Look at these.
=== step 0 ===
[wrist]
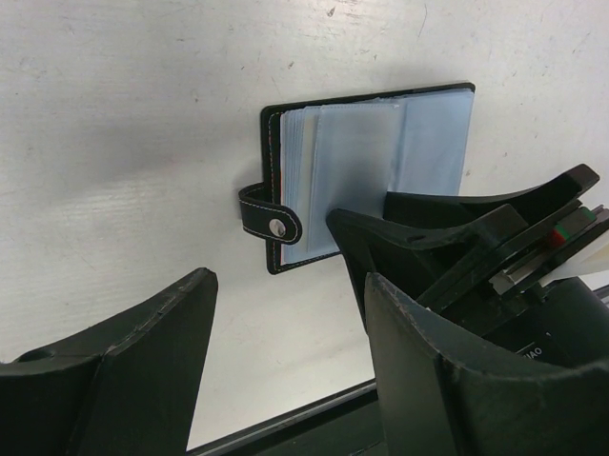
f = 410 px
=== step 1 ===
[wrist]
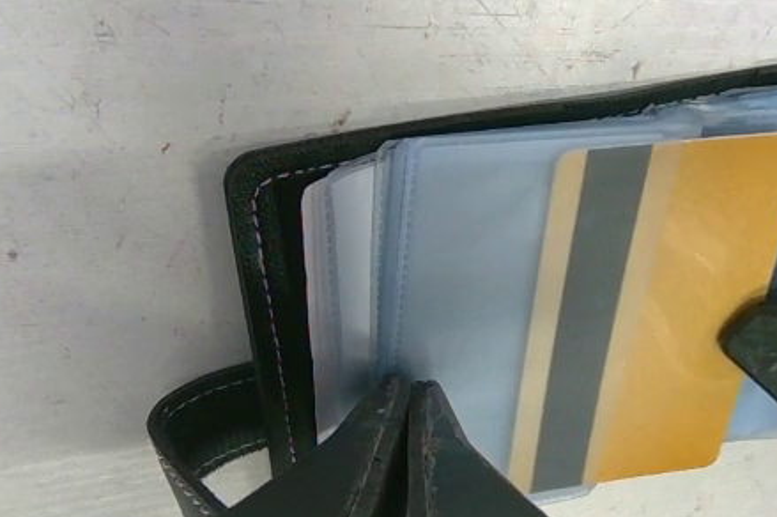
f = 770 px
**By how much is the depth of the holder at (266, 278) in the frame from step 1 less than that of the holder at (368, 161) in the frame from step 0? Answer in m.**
0.125 meters

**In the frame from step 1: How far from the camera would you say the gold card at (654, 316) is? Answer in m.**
about 0.158 meters

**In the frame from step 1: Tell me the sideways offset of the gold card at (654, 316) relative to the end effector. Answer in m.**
right 0.050 meters

